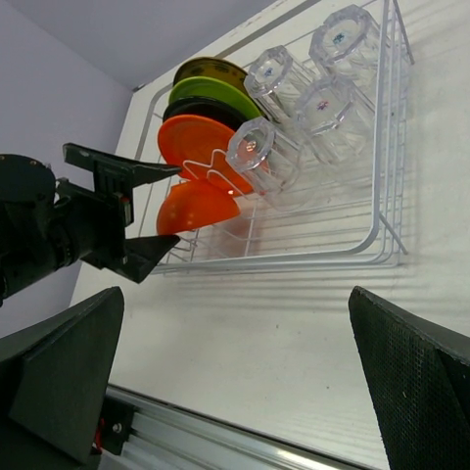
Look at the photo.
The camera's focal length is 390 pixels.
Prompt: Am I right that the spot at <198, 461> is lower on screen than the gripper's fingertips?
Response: yes

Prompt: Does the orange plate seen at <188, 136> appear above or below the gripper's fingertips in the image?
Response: above

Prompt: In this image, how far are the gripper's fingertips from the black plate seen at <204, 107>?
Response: 38.0 centimetres

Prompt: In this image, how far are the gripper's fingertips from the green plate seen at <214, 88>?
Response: 39.2 centimetres

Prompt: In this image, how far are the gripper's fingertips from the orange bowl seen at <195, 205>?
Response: 32.0 centimetres

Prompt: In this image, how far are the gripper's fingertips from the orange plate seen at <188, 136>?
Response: 39.2 centimetres

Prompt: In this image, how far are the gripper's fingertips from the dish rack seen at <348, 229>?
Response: 30.2 centimetres

